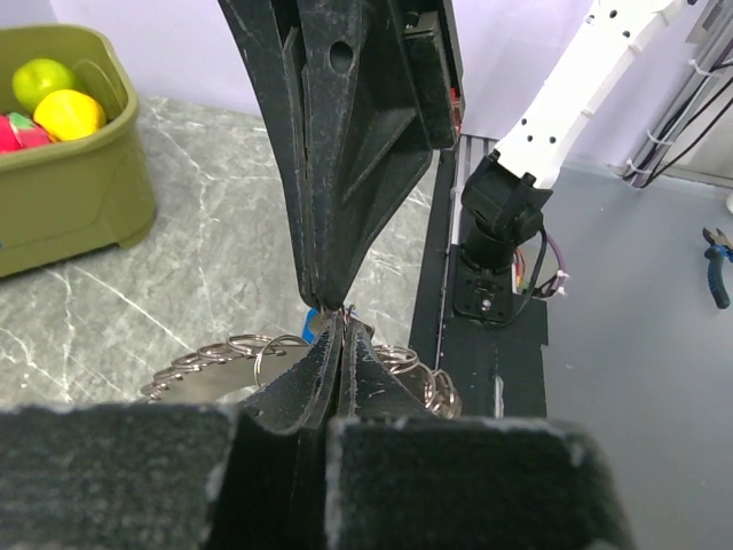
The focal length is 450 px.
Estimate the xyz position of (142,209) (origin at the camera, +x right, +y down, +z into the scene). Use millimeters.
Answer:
(-267, -83, 535)

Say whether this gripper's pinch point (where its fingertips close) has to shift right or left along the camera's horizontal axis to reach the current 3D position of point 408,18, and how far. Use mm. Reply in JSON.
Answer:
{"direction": "right", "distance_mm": 20}

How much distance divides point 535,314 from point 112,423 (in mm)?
554

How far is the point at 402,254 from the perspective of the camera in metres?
0.59

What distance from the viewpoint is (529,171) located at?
450 mm

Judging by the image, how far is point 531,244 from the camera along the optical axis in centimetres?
62.0

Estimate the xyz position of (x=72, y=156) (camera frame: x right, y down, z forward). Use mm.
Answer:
(-275, -114, 417)

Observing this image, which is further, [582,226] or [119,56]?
[119,56]

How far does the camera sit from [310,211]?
5.67 inches

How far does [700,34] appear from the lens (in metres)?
0.60

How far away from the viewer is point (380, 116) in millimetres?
166

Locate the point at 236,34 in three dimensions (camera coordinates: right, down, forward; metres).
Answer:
(-0.040, -0.075, 0.138)

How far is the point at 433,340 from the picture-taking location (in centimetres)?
50.9

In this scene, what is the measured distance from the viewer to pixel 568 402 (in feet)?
1.54

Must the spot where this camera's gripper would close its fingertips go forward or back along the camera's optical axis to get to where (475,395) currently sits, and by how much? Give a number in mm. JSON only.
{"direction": "forward", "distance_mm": 316}

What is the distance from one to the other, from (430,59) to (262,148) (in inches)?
23.60

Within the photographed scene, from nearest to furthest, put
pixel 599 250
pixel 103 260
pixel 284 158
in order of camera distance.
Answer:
pixel 284 158
pixel 103 260
pixel 599 250

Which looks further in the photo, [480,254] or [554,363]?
[480,254]

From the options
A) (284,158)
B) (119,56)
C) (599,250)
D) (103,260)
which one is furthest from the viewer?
(119,56)

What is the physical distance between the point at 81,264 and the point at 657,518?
2.167 feet

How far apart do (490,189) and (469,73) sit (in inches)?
12.46

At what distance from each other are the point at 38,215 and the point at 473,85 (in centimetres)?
61.8

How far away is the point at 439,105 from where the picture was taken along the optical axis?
0.547 ft

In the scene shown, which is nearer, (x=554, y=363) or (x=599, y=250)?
(x=554, y=363)

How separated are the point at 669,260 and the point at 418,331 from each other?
0.39 m

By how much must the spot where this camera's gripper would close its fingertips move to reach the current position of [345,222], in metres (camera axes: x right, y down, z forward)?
(-0.001, -0.036, 0.003)

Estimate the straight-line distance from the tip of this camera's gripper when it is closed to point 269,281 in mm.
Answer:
405
